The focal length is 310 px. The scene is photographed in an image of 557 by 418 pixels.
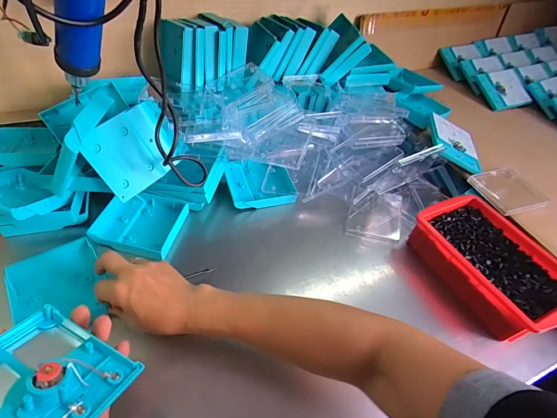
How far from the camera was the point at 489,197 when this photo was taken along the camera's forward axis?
53.5cm

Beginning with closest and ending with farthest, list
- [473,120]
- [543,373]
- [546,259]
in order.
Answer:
[543,373]
[546,259]
[473,120]

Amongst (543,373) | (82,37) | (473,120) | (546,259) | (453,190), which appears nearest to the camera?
(82,37)

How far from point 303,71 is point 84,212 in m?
0.46

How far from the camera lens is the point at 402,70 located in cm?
76.9

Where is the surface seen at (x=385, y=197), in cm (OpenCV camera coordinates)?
(18.9, -2.0, 57.6)

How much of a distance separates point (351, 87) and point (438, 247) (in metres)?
0.35

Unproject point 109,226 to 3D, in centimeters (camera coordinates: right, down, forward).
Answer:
(-25.3, 2.6, 45.1)

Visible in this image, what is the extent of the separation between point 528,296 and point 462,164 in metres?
0.23

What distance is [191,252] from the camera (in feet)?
1.52

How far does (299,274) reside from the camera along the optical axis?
0.46 m

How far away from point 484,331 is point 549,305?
0.293ft

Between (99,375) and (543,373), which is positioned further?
(543,373)

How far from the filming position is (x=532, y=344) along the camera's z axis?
430 millimetres

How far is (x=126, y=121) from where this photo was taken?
0.42 meters

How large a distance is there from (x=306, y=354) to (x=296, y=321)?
0.104 ft

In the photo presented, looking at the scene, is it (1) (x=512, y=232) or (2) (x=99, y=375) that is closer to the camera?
(2) (x=99, y=375)

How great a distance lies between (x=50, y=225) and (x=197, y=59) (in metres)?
0.35

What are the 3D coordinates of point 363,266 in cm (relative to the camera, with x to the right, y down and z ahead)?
(12.9, 8.8, 48.8)

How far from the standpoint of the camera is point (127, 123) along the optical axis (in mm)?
417

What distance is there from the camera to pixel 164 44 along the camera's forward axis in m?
0.56

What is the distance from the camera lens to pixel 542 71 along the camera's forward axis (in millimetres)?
774
